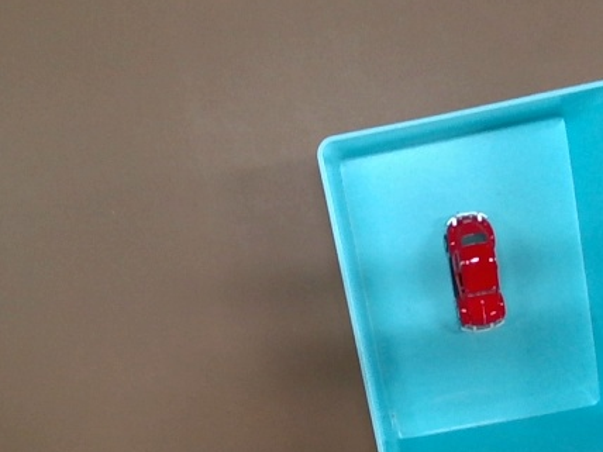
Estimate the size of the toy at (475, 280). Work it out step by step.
Physical span ≈ 11.3 cm
Edges: (466, 212), (483, 328)
Span in the image = sqrt((483 - 466)^2 + (328 - 212)^2) = 117 px
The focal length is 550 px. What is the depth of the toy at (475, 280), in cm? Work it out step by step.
Depth = focal length * physical span / span in the image = 550 * 11.3 / 117 = 53.1 cm
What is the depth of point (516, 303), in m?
0.549
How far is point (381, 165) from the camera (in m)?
0.532
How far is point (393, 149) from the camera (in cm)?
52.4
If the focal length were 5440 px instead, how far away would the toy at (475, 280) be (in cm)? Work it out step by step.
Depth = focal length * physical span / span in the image = 5440 * 11.3 / 117 = 525.4 cm
